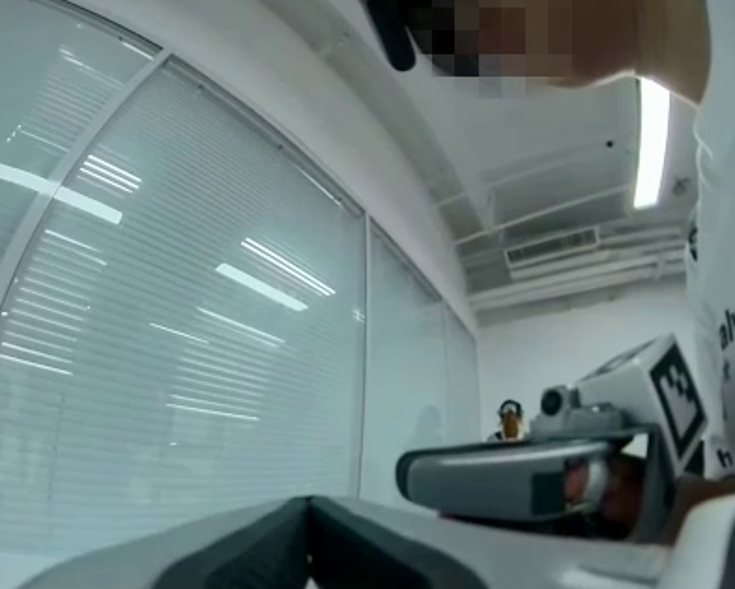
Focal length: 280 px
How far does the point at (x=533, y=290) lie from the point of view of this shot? 324.0 centimeters
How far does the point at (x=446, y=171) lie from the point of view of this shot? 300.6 centimeters
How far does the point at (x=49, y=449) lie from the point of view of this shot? 25.3 centimeters
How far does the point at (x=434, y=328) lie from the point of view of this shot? 224.7 centimeters
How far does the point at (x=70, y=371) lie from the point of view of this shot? 34.1 centimeters
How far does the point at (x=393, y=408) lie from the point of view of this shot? 141.5 centimeters
